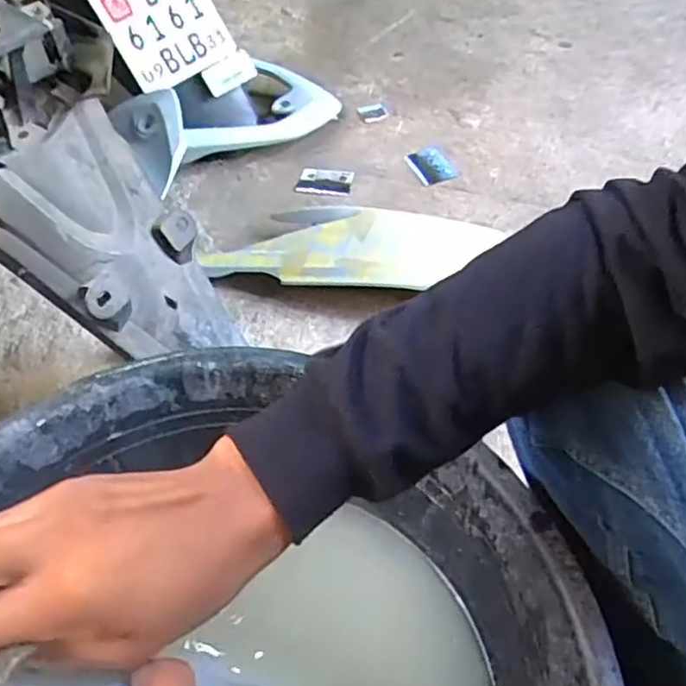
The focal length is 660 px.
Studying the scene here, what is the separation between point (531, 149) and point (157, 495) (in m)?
0.995

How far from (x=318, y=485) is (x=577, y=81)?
46.48 inches

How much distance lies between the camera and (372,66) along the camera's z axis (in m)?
1.264

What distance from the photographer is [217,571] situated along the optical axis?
276mm

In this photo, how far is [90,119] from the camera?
0.610 metres

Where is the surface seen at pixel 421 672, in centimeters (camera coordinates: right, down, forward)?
(6.0, 25.1, 51.2)

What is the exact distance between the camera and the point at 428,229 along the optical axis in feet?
2.900

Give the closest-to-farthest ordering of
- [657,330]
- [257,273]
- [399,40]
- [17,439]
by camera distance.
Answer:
[657,330] → [17,439] → [257,273] → [399,40]

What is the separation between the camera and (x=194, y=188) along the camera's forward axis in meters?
1.059

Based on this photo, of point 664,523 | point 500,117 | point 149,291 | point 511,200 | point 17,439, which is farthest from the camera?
point 500,117

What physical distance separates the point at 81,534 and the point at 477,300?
0.661 feet

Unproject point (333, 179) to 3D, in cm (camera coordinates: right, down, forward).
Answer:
(-1.6, -26.8, 108.0)

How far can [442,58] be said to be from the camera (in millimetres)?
1296

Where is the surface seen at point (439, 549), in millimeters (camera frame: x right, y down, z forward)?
(78, 165, 537)

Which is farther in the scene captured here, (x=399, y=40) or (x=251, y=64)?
(x=399, y=40)

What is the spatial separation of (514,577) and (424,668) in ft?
0.352

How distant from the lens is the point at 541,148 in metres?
1.105

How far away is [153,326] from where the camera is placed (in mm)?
665

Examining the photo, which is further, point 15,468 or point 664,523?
point 15,468

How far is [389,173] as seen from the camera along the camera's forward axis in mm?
1077

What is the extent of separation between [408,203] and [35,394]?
1.939 feet

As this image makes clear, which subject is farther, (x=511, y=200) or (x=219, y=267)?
(x=511, y=200)

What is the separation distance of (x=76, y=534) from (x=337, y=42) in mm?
1318
